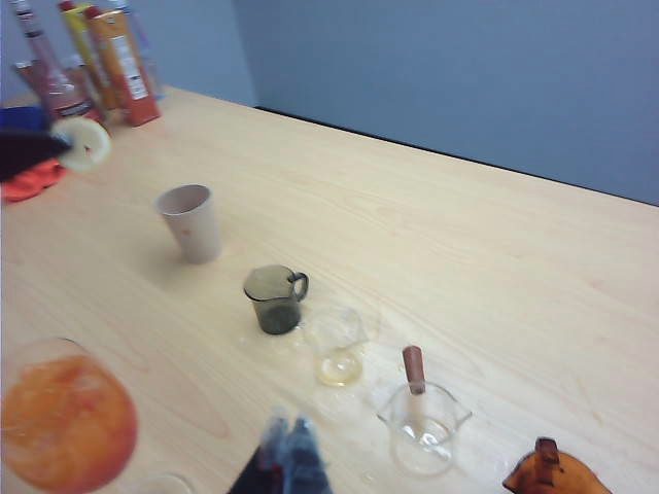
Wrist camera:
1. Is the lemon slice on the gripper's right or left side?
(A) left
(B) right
(A)
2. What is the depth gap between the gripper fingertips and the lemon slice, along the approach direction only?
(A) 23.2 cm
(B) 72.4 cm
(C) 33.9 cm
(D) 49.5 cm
(C)
